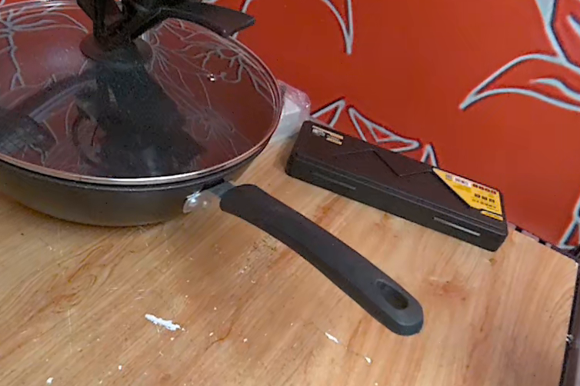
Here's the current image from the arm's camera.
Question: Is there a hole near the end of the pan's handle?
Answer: Yes, there is.

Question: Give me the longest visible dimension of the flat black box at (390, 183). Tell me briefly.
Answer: My estimate is 249 millimetres.

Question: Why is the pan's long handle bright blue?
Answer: The pan's long handle is actually black, not blue.

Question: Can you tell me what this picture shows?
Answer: A dark frying pan with a glass lid sits on a wood-look surface beside a long black case with a yellow label, in front of a red patterned backdrop.

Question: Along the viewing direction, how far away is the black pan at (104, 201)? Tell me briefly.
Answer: The depth is 394 millimetres.

